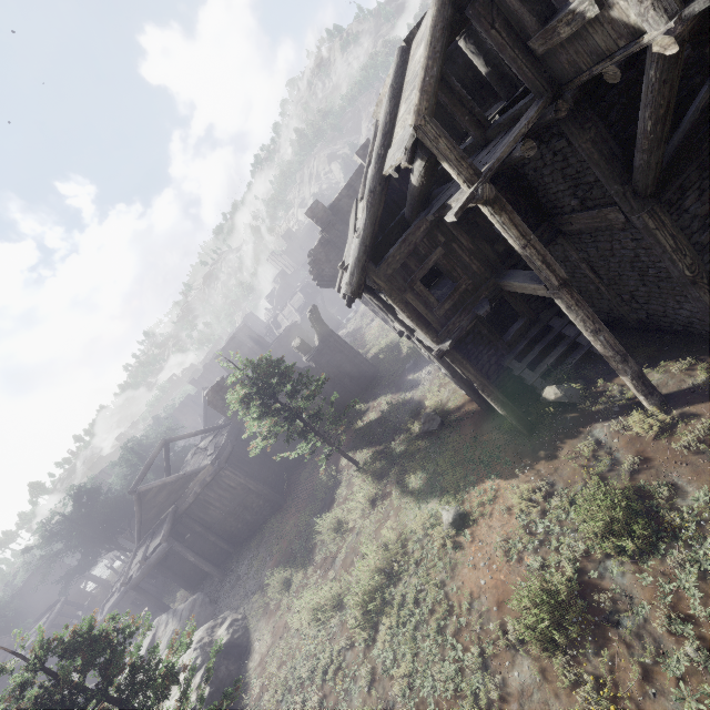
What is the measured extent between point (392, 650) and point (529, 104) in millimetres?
13962

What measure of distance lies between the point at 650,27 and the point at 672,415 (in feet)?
25.8

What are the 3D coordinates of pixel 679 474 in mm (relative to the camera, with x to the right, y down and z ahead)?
(6959, 2558, 7613)

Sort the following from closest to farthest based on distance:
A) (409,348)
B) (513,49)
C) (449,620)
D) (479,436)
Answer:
(513,49) → (449,620) → (479,436) → (409,348)

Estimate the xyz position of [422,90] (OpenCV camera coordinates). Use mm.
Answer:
(1228, -4842, 6496)

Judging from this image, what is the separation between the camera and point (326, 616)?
497 inches

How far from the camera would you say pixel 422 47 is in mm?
7125

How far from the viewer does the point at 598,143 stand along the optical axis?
696cm

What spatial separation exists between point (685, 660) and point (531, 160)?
10152 mm

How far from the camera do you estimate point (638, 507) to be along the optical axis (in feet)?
24.8

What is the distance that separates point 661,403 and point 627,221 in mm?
4491

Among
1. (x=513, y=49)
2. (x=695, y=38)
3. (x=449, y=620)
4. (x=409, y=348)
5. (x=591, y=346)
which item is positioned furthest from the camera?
(x=409, y=348)

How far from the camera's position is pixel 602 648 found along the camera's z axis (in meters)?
6.64

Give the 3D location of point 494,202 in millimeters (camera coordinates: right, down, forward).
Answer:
(2797, -3065, 7133)

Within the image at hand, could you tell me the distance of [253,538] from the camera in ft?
75.9

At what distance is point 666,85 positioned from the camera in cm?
532

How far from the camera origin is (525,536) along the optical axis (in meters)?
9.19

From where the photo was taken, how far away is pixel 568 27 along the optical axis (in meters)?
5.61

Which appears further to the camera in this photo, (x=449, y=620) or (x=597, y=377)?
(x=597, y=377)

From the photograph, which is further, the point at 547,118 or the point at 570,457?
the point at 570,457

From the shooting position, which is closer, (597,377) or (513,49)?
(513,49)

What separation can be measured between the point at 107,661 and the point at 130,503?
137 feet

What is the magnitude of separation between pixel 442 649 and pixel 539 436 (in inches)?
254
